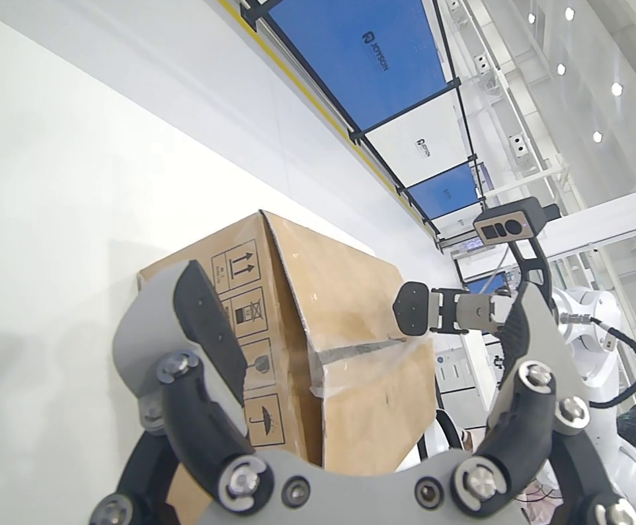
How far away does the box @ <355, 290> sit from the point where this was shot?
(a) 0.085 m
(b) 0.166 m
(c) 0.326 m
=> (c)
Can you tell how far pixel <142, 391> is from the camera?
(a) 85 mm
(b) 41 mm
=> (a)
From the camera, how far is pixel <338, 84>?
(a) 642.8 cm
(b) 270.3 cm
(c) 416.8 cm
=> (b)
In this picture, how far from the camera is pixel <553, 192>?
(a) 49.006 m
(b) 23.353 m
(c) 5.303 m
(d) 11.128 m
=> (c)
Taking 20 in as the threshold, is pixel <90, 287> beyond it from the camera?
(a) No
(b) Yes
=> (a)
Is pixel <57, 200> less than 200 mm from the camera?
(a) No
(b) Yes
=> (a)
